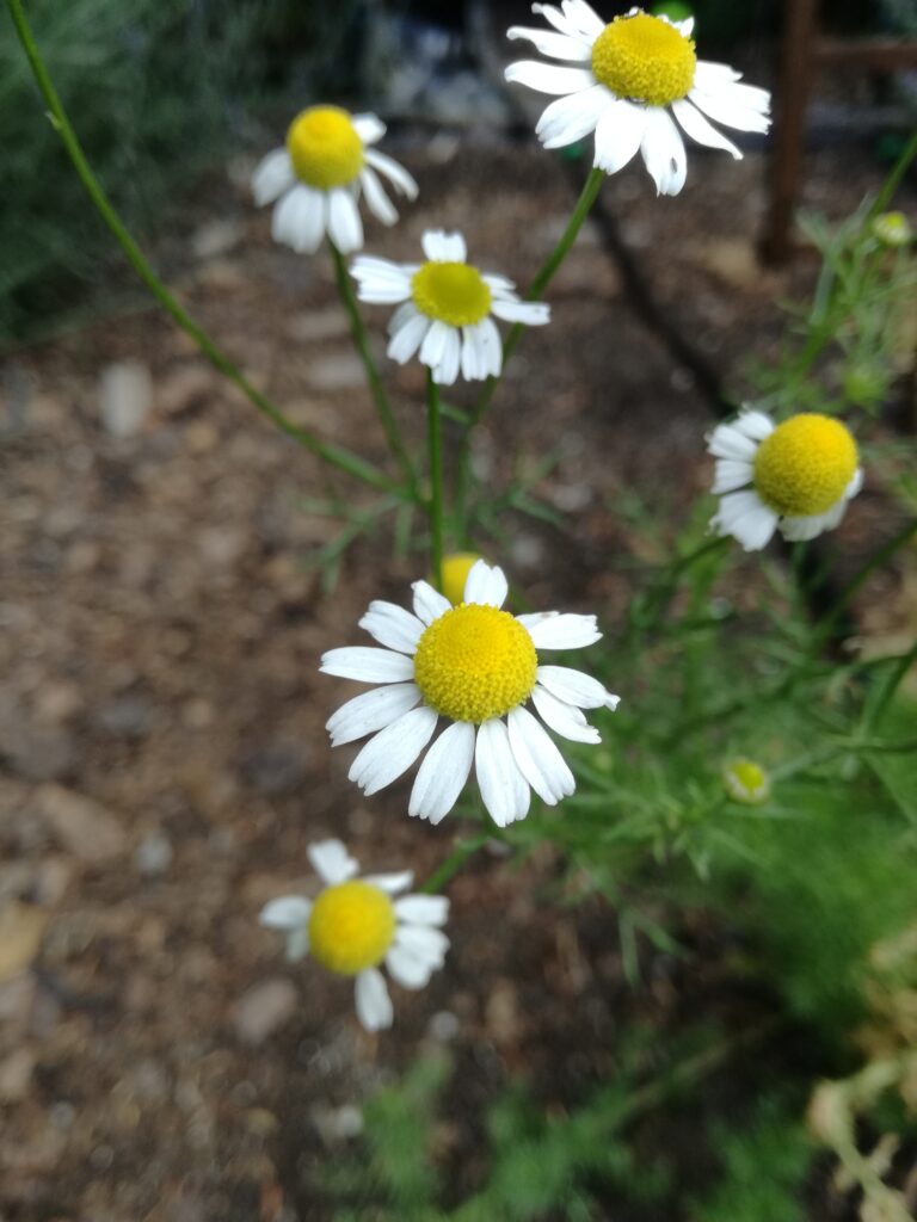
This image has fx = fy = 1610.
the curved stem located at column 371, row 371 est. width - 0.1 centimeters
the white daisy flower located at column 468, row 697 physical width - 2.1 centimeters
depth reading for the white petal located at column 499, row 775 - 11.3 centimeters
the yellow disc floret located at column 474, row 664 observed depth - 11.3 centimeters
